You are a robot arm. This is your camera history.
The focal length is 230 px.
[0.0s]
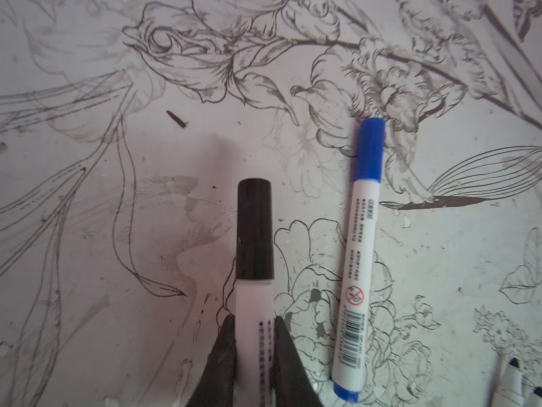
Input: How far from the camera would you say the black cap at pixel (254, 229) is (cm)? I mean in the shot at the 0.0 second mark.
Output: approximately 7.9 centimetres
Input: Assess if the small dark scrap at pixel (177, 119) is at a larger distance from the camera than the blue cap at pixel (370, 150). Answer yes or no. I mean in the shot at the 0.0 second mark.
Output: no
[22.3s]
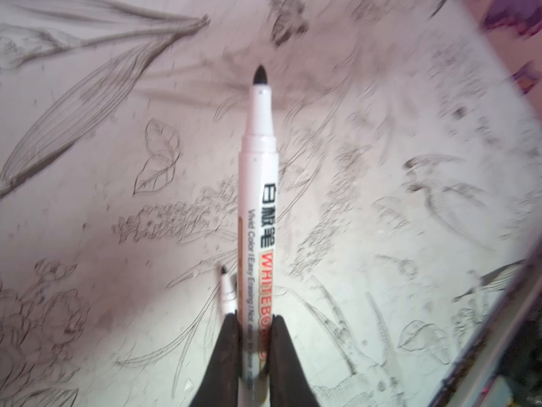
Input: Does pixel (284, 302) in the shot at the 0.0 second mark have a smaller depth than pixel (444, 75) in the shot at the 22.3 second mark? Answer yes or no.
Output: yes
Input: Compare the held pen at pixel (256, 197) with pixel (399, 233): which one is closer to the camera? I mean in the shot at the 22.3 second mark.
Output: the held pen at pixel (256, 197)
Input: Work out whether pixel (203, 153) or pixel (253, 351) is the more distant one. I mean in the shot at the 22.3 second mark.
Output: pixel (203, 153)
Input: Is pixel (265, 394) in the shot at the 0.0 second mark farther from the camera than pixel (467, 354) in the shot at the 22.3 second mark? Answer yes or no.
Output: no
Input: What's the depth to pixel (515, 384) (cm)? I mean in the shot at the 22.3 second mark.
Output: approximately 27.5 centimetres
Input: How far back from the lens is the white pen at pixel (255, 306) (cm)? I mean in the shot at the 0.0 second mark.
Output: approximately 7.4 centimetres
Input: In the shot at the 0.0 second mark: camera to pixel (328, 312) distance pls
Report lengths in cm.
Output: approximately 12.6 centimetres
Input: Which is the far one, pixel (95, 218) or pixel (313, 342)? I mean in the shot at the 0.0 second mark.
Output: pixel (313, 342)
